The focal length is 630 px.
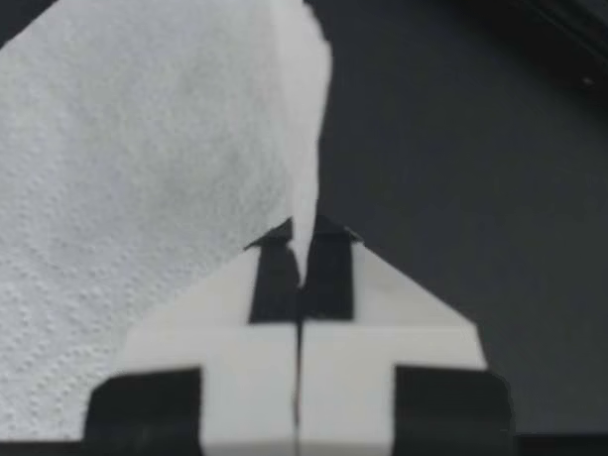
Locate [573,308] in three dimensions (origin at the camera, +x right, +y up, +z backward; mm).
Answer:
(86, -26, -202)

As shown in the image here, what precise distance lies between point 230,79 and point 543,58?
10.9 centimetres

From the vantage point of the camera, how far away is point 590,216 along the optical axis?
210mm

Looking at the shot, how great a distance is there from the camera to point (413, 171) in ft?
0.65

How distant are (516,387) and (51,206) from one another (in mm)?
145

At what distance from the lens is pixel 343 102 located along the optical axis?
0.643ft

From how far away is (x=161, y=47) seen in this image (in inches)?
7.08

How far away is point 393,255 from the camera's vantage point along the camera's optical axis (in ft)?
0.63

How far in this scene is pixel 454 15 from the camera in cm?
21.1

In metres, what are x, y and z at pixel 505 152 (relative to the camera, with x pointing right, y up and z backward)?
(0.065, 0.025, -0.206)

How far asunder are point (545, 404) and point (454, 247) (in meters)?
0.06

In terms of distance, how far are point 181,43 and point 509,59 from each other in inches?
4.28

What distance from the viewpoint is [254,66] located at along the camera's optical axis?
18.4 centimetres

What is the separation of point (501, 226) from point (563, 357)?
0.05 m

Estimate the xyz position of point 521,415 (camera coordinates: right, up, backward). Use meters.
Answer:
(0.066, -0.057, -0.192)

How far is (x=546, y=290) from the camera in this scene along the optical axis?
0.660ft

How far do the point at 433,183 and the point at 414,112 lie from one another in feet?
0.08

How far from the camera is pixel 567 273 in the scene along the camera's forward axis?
8.04 inches
